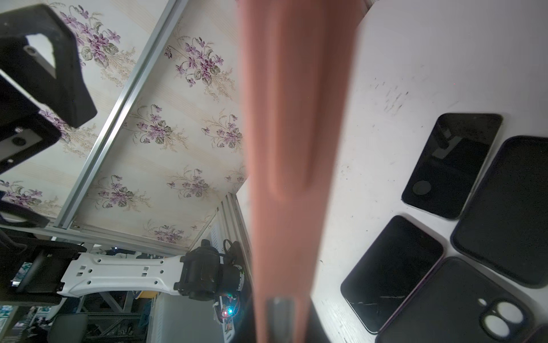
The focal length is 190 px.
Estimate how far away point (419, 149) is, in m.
0.31
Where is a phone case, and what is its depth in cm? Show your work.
Position in the image: (501, 230)
Endpoints: (499, 149), (499, 272)
Size in the image = 272 - 149 = 123 px
Real size ~ 13.6 cm
Distance from the camera = focal length * real size / size in the image = 190 * 13.6 / 123 = 21.0 cm
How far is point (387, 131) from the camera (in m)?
0.36
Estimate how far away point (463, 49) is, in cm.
32.5
